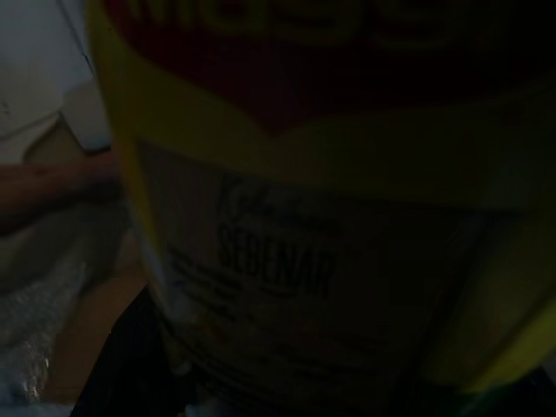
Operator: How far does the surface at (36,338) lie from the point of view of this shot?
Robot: 337 millimetres
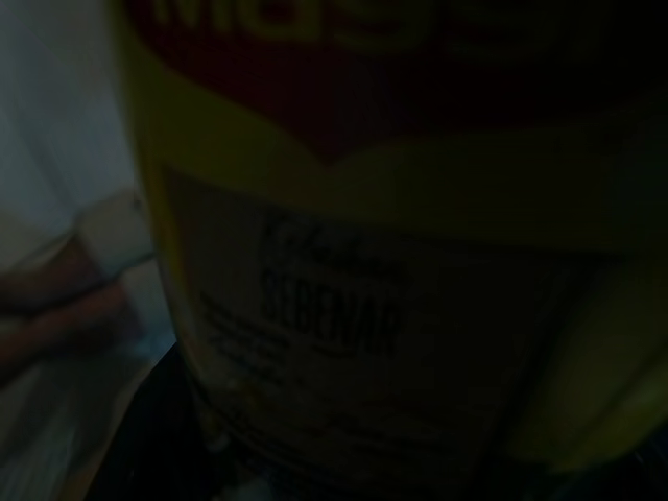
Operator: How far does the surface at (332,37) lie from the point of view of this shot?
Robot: 43 millimetres
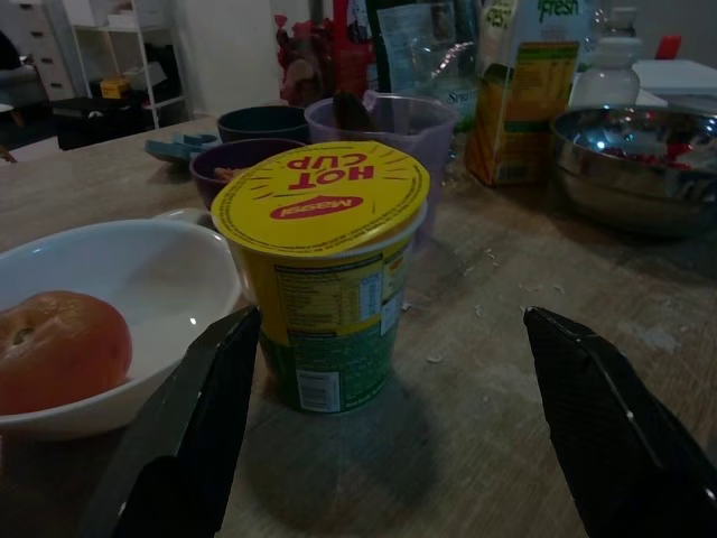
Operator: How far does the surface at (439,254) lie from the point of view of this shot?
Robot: 369 millimetres
